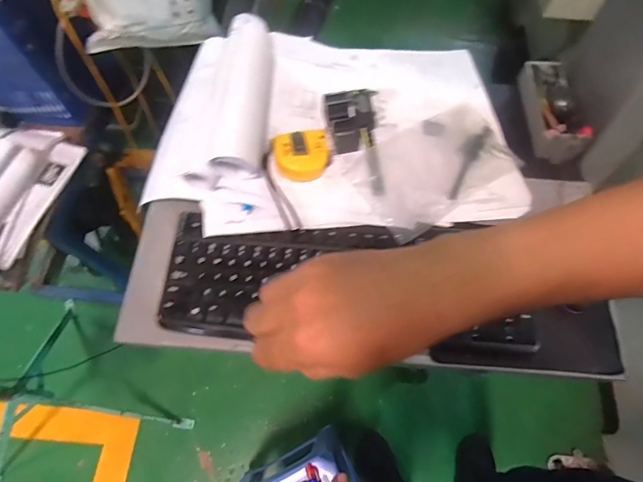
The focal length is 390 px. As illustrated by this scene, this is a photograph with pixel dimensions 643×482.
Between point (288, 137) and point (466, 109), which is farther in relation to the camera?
point (466, 109)

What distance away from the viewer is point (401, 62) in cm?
62.2

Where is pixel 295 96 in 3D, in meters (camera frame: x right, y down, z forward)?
(-0.036, -0.209, 0.568)

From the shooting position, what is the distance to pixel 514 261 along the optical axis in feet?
0.727

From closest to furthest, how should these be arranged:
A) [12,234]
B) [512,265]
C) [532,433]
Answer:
[512,265], [12,234], [532,433]

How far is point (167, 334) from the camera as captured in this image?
463 millimetres

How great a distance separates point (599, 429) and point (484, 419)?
396mm

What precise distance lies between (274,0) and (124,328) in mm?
2132

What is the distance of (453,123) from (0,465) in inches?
69.77

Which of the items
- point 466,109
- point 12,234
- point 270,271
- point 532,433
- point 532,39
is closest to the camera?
point 270,271

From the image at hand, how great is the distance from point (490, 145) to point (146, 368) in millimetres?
1523

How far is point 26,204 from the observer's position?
0.836m

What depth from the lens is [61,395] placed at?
126.3cm

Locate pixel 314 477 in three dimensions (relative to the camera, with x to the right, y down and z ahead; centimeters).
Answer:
(-0.8, 28.5, 47.3)

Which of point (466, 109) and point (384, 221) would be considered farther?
point (466, 109)

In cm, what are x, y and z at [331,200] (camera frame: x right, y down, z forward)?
(1.3, -5.2, 49.8)

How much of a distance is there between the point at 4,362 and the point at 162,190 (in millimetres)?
1157

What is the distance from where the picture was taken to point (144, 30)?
671 millimetres

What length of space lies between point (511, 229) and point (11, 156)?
96.9 cm

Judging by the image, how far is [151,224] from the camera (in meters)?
0.521

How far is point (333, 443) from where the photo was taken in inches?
47.02

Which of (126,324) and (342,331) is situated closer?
(342,331)

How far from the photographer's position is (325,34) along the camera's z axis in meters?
2.415
